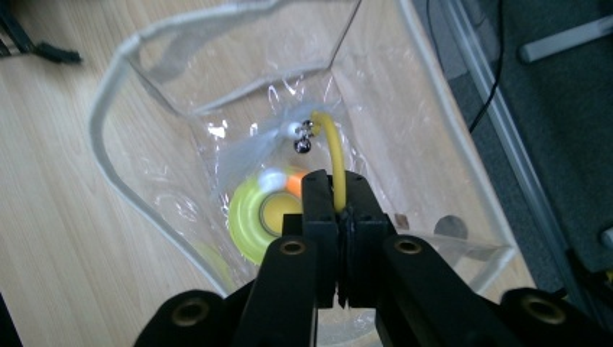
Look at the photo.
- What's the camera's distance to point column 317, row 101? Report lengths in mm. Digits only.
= 409
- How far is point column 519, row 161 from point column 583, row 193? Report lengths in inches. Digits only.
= 11.1
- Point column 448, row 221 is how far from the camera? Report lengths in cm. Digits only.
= 42.4
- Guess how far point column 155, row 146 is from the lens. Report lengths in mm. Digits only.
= 376
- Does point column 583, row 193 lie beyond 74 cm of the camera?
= yes
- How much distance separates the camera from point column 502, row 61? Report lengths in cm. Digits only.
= 117.7
